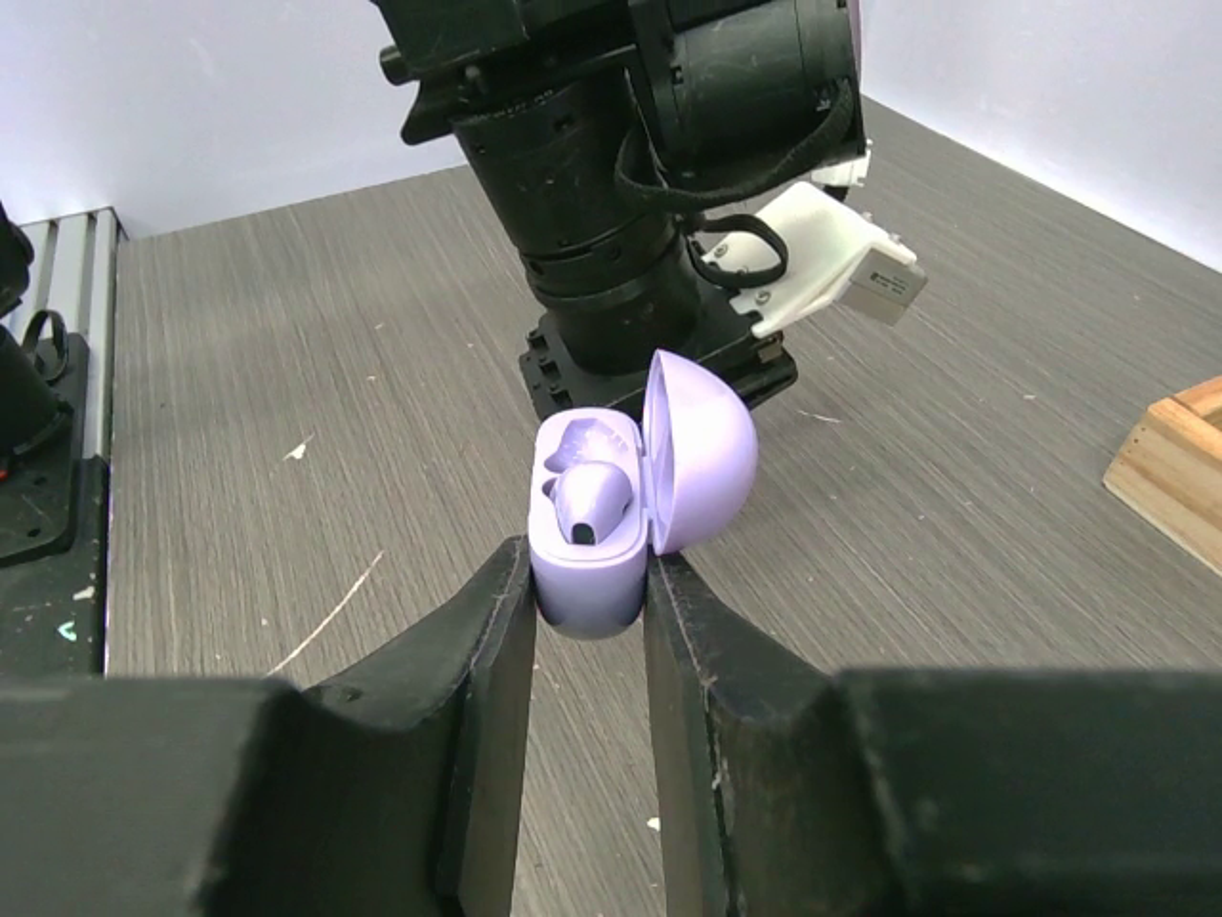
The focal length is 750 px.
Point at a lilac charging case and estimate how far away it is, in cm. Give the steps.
Position in the image: (621, 491)
Edges: (535, 577), (722, 383)
Apparent size = sqrt((722 - 535)^2 + (577 - 383)^2) = 269 px
True size ≈ 4.6 cm
Distance from the camera = focal length * true size / apparent size = 750 * 4.6 / 269 = 12.8 cm
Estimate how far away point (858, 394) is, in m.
0.43
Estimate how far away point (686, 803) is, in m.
0.08
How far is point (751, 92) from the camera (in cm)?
19.8
